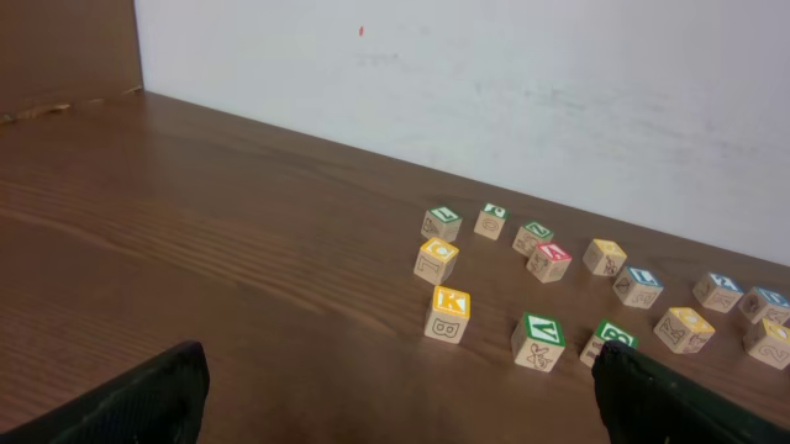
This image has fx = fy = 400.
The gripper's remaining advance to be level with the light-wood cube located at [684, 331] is 0.211 meters.
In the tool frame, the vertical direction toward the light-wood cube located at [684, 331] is down.
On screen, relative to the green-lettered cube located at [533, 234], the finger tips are lower.
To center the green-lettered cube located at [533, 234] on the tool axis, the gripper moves 0.151 meters right and 0.137 meters down.
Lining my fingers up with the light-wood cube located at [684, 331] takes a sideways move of 0.260 meters right.
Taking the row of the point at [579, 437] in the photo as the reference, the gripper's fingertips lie above it.
